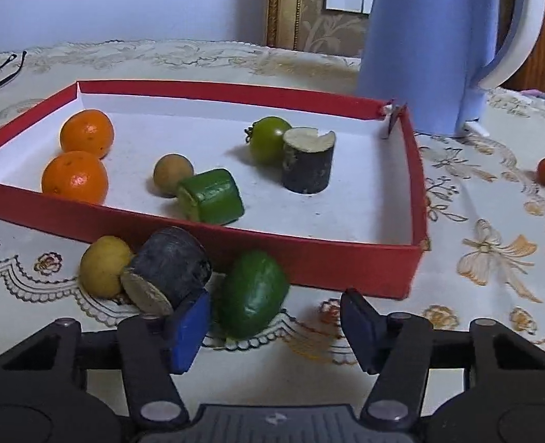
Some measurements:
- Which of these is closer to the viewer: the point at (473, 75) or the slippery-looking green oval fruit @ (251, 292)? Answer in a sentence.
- The slippery-looking green oval fruit @ (251, 292) sits closer.
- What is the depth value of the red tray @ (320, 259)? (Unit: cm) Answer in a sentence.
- It's about 17.4 cm away.
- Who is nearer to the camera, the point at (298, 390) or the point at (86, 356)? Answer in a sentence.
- The point at (86, 356) is nearer.
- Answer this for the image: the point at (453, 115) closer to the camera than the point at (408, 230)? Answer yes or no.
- No.
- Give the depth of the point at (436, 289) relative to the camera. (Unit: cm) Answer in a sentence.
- Its depth is about 19.1 cm.
